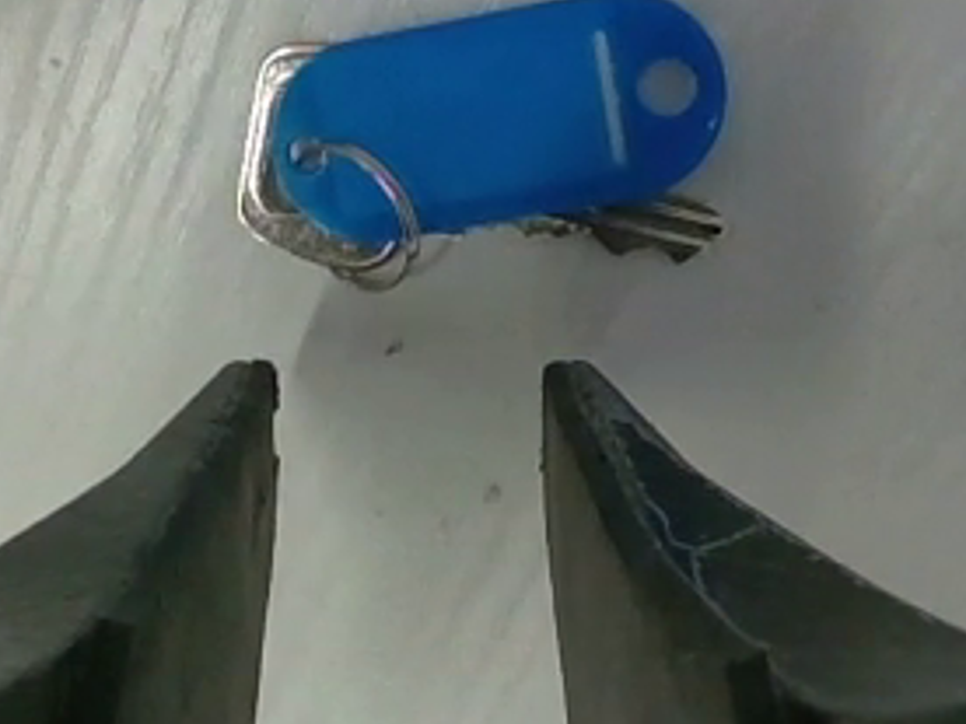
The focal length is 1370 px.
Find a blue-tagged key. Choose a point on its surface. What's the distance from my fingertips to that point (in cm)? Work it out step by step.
Where the fingertips would meet: pixel (409, 386), depth ≈ 14.9 cm
Blue-tagged key: pixel (512, 117), depth ≈ 13.9 cm
Ahead = object depth - fingertip depth = 13.9 - 14.9 = -1.0 cm
Right of the fingertips ≈ 1.1 cm
Down from the fingertips ≈ -2.9 cm
Distance = sqrt(ahead^2 + right^2 + down^2) = sqrt((-1.0)^2 + 1.1^2 + (-2.9)^2) = 3.3 cm
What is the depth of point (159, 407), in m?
0.161
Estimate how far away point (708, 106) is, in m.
0.138
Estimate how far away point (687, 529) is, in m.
0.097
